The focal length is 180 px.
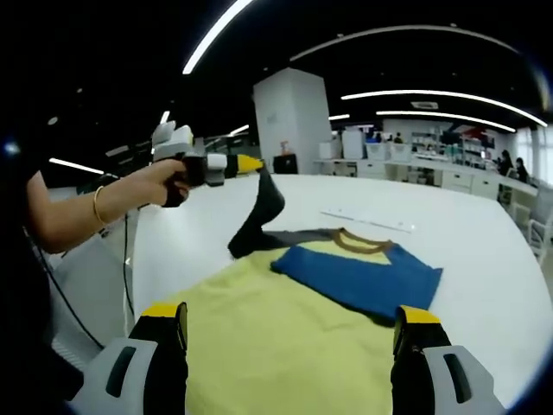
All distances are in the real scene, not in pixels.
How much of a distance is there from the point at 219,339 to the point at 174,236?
480 mm

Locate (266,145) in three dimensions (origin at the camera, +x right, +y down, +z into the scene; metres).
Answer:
(-0.378, -1.474, 3.271)

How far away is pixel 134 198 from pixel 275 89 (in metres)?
3.43

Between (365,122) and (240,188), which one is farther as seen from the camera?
(365,122)

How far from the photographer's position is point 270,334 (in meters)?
0.20

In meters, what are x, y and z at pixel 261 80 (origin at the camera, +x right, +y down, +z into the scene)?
(-0.497, -2.822, 2.816)

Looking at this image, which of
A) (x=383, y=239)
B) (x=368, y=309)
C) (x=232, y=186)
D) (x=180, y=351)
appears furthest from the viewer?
(x=232, y=186)

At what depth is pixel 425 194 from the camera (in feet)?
2.03

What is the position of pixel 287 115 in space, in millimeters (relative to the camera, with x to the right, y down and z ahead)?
(15, -1821, 2728)

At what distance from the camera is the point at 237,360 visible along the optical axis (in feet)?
0.54

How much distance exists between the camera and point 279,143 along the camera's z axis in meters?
3.04

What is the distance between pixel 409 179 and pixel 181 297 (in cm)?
505.4

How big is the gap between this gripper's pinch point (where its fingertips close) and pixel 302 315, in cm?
11.9

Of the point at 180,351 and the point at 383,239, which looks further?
the point at 383,239

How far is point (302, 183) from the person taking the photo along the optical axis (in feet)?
3.48

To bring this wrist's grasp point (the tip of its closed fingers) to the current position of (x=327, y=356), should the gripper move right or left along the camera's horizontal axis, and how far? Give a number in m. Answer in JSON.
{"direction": "right", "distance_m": 0.033}

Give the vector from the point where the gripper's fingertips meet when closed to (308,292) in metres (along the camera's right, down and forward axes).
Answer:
(0.021, 0.050, 0.135)

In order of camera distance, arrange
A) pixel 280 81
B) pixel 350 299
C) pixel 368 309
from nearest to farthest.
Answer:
pixel 368 309, pixel 350 299, pixel 280 81

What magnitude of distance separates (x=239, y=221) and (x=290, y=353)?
1.562ft

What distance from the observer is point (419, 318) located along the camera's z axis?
71 millimetres

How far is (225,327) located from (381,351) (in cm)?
20.1

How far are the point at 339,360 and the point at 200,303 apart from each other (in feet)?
0.74

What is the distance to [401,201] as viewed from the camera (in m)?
0.58

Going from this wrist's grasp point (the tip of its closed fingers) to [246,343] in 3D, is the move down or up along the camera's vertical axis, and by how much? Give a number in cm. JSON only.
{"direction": "down", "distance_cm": 9.5}

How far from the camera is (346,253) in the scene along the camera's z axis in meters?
0.34

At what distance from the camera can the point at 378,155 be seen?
2088 mm

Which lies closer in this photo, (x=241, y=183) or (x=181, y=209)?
(x=181, y=209)
